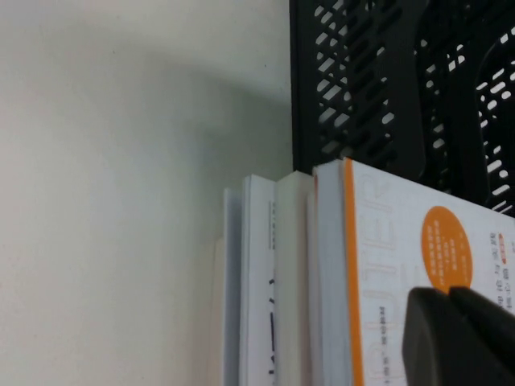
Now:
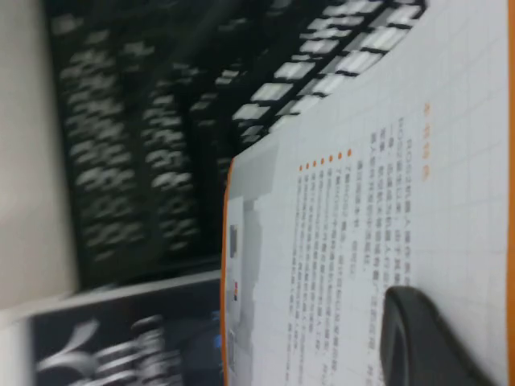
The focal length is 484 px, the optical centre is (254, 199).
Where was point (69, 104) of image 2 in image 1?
[315, 45]
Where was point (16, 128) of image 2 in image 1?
[260, 62]
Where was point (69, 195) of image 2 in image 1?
[297, 136]
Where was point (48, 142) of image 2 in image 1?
[283, 84]
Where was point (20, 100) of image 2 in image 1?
[267, 38]
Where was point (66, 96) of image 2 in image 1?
[313, 38]
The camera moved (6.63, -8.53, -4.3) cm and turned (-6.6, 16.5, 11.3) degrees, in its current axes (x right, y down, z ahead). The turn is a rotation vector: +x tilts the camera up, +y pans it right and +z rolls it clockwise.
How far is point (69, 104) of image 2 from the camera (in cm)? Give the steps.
In image 1: (315, 45)
Lens distortion: small
Without the rotation = (315, 45) rotated by (6.6, -16.5, -11.3) degrees = (136, -17)
Parallax in y = -17 - 104 = -121 px
Pixels from centre = -17 - 199 = -216 px
Depth = (focal length * move down - pixels from centre * move ahead) / parallax = (484 * (-8.53) - (-216) * (-4.3)) / (-121) = (-4128.52 - 928.8) / (-121) = -5057.32 / (-121) = 41.8 cm
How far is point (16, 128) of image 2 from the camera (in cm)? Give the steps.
In image 1: (260, 62)
Lens distortion: small
Without the rotation = (260, 62) rotated by (6.6, -16.5, -11.3) degrees = (79, 7)
Parallax in y = 7 - 128 = -121 px
Pixels from centre = 7 - 199 = -192 px
Depth = (focal length * move down - pixels from centre * move ahead) / parallax = (484 * (-8.53) - (-192) * (-4.3)) / (-121) = (-4128.52 - 825.6) / (-121) = -4954.12 / (-121) = 40.9 cm
